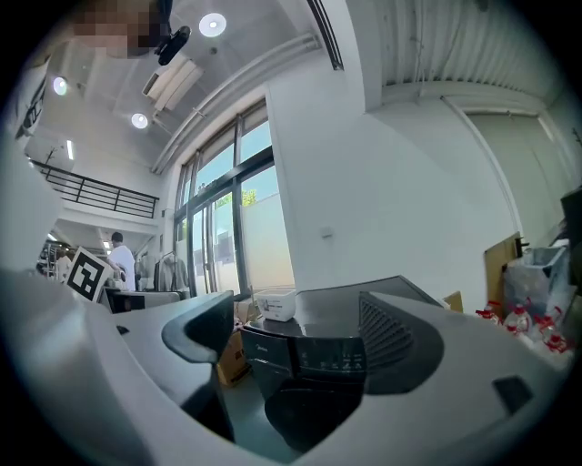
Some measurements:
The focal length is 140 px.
(1) nearer the camera? the surface at 225,213 or the surface at 362,286
Solution: the surface at 362,286
(2) The surface at 406,288 is how far from the camera, in centimetres? No need to be exact.
Solution: 40 cm
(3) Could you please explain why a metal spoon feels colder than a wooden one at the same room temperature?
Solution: Metal conducts heat away from your hand faster than wood does.
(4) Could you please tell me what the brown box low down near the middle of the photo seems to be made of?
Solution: Cardboard
(5) What's the camera-distance offset of the surface at 273,271 beyond the spot at 270,350, in centimetres? No need to be exact.
Solution: 143 cm
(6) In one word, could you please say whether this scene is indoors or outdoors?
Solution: Indoors
(7) Which sits closer to the camera, the surface at 338,223 or the surface at 287,165, in this frame?
Solution: the surface at 338,223
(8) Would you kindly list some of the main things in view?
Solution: Gripper, tall windows, ceiling lights, railing, boxes, bottles, a person
